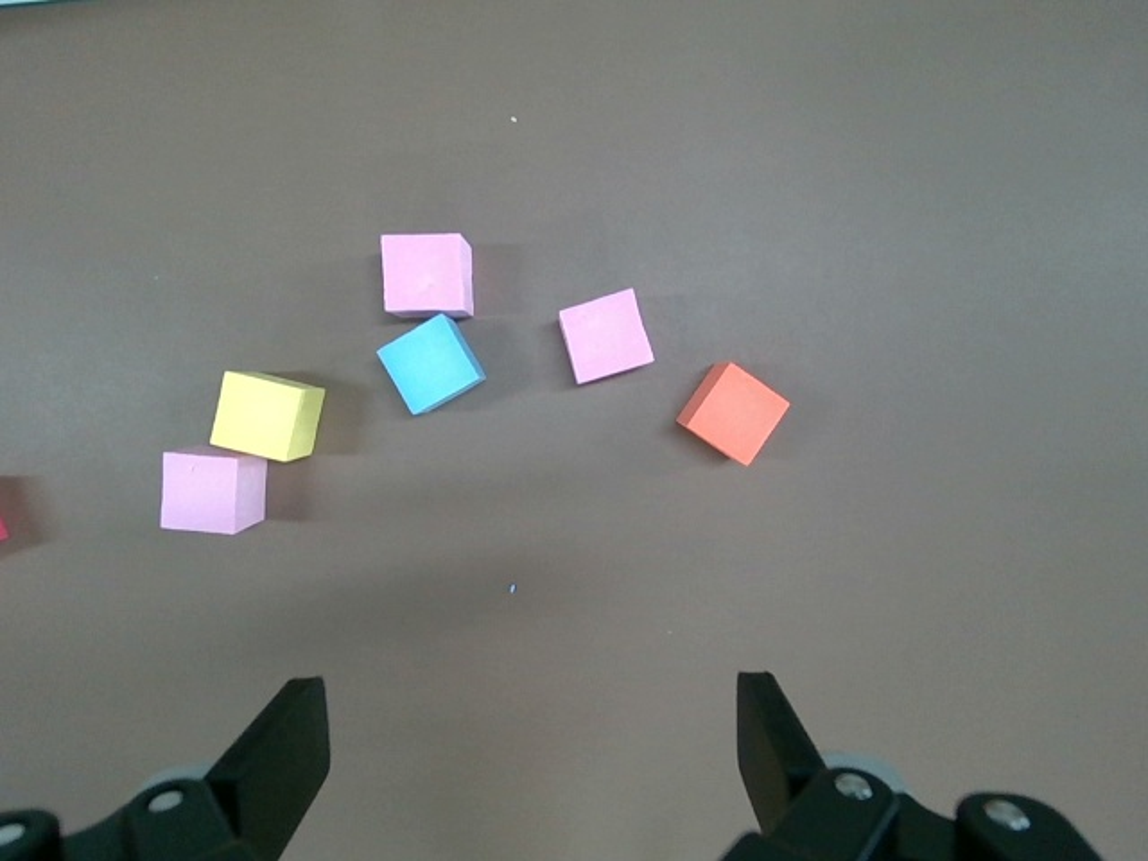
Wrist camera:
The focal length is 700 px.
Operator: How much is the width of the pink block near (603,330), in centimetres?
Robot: 6.1 cm
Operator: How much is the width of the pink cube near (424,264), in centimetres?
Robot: 6.9 cm
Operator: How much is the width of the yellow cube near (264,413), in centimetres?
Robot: 8.0 cm
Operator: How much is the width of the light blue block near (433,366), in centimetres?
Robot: 6.6 cm
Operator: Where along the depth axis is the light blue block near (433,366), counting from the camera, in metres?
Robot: 0.553 m
